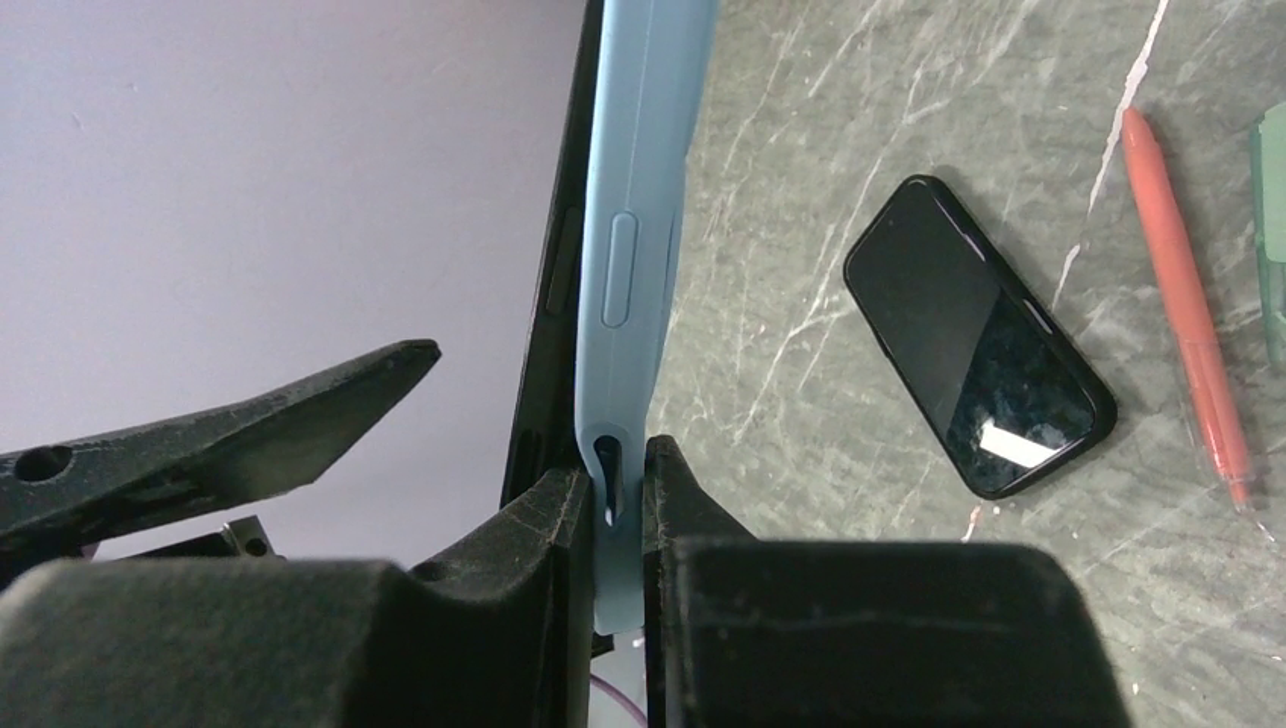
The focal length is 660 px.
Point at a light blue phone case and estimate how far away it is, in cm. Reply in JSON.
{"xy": [658, 31], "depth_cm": 7.7}
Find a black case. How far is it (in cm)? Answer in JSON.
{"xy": [1047, 326], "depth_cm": 26.9}
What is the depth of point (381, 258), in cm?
65.2
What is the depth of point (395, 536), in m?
0.78
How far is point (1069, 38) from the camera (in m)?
0.27
